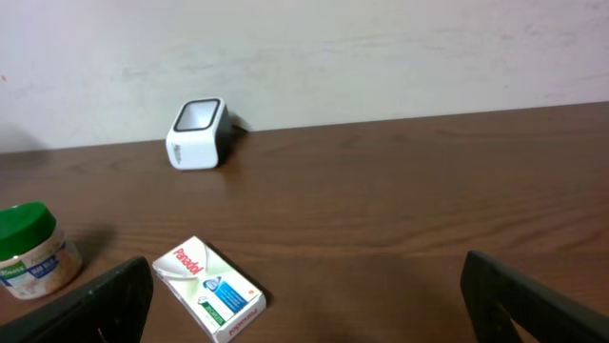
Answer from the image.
In the wrist camera image, pointing straight at the Panadol box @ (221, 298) requires the gripper to move down.
Moving straight along its axis, the tool tip reaches the level of the jar after 7 inches.
I need to move sideways to line up with the jar, and the move is 10 inches to the left.
In the pointing direction, the distance still to close between the jaws and the Panadol box is 5 inches.
